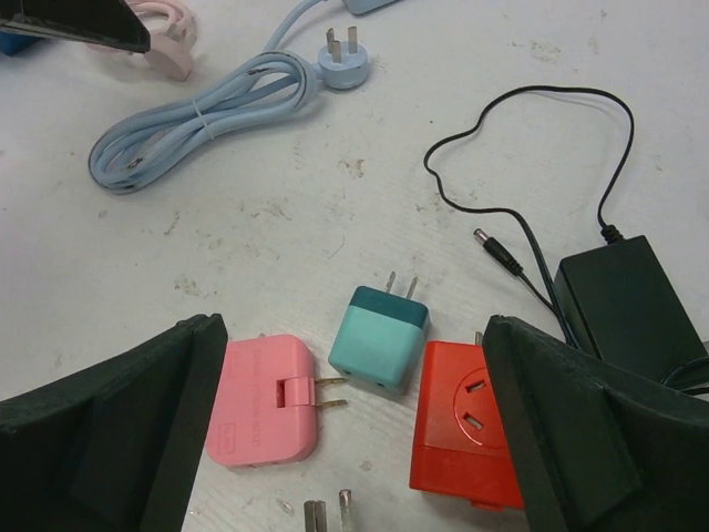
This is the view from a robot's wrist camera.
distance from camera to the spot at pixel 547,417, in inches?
approx. 4.0 in
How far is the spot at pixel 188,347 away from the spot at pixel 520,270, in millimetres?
approx. 197 mm
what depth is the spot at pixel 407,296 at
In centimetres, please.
approx. 26.8 cm
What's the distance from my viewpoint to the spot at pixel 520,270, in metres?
approx. 0.265 m
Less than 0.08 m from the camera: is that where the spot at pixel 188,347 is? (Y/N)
N
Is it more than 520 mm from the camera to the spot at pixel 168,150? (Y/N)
N
